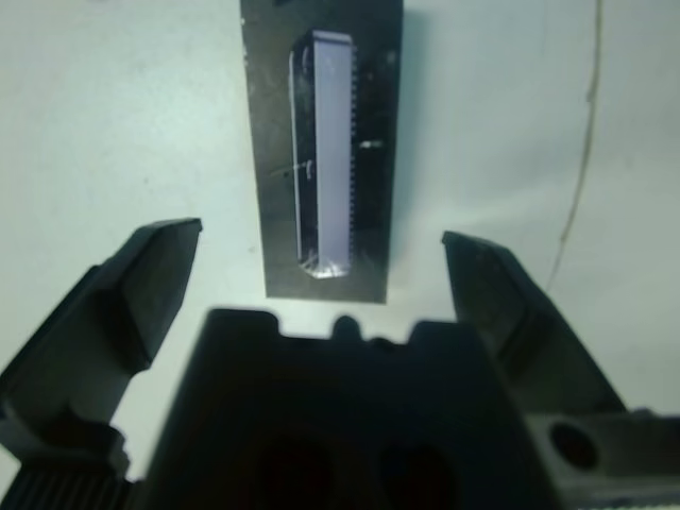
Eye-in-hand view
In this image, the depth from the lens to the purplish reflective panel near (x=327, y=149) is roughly 11.4 centimeters.
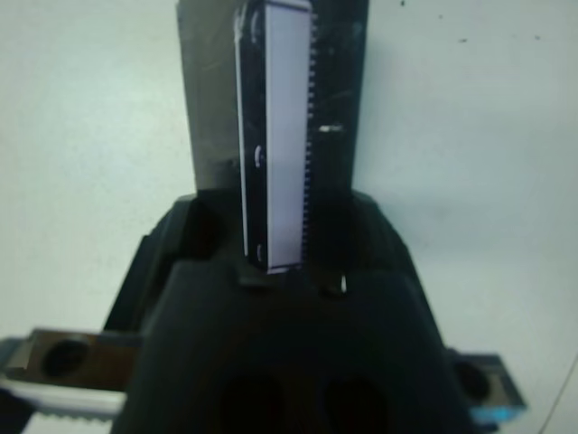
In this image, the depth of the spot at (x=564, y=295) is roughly 13.5 centimeters.
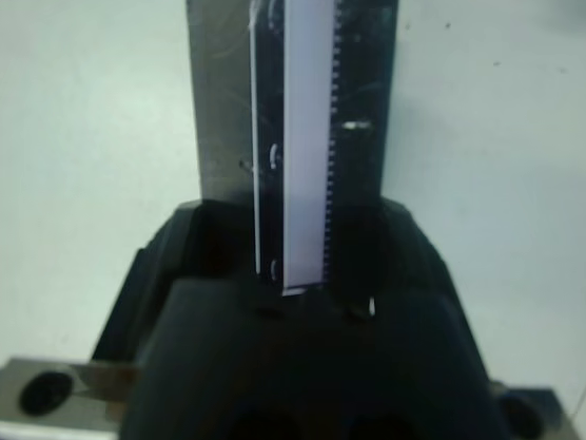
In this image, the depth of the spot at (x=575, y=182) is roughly 16.5 centimeters.
